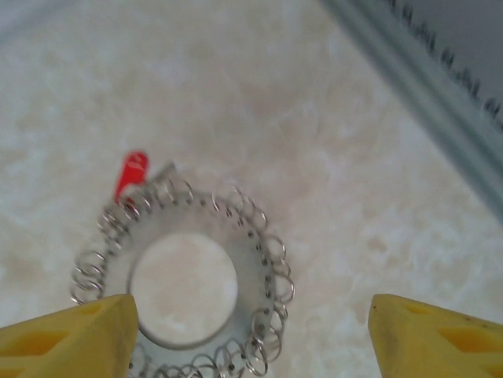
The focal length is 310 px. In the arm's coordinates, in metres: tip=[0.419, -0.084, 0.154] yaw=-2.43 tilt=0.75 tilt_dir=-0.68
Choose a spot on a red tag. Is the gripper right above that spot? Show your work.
Red tag: pixel (135, 167)
Spot straight below the gripper: (283, 294)
Offset right in the image ≈ -0.121 m
Offset up in the image ≈ 0.102 m
Image right, in the arm's axes = (cos(yaw), sin(yaw)) = (cos(-2.43), sin(-2.43)) = (-0.757, -0.653)
Image up, in the arm's axes = (-sin(yaw), cos(yaw)) = (0.653, -0.757)
Move = offset right × image right + offset up × image up = -0.121 × (-0.757, -0.653) + 0.102 × (0.653, -0.757) = (0.158, 0.002) m
Goal = tip + move = (0.419, -0.084) + (0.158, 0.002) = (0.577, -0.082) m
Distance to move = √(0.158² + 0.002²) = 0.158 m
Lined up (within 0.02 m)? 0.158 ≥ 0.02, so no
